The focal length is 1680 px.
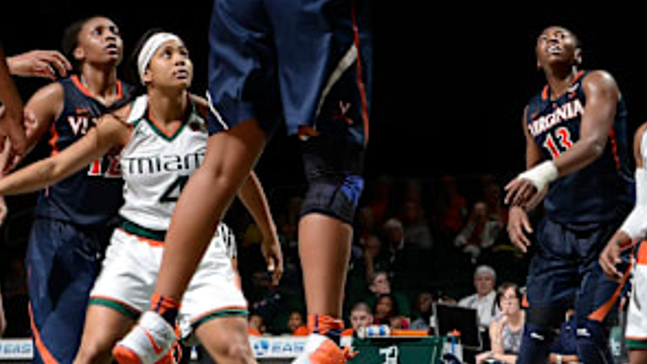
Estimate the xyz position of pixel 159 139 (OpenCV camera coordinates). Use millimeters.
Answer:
(-716, -187, 7353)

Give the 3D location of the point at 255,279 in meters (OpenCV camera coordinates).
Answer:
(-0.69, 0.99, 17.12)

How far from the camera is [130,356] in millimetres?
5089

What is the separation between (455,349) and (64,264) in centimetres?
632

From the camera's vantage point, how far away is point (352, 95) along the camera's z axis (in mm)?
4693

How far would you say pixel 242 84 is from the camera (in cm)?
473

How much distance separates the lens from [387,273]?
1628 centimetres

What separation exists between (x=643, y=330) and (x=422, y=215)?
9.95 m

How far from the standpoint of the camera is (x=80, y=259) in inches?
300

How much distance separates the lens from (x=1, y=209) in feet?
23.7

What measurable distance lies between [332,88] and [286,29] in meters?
0.21

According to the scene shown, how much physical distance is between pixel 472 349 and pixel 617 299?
5928 mm

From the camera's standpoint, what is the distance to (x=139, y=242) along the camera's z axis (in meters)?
7.22

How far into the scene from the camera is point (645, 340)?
25.2 feet

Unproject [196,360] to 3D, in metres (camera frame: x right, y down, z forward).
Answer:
(-1.06, 1.49, 14.15)

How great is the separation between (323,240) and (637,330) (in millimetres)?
3294

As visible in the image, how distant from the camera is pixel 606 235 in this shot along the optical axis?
352 inches
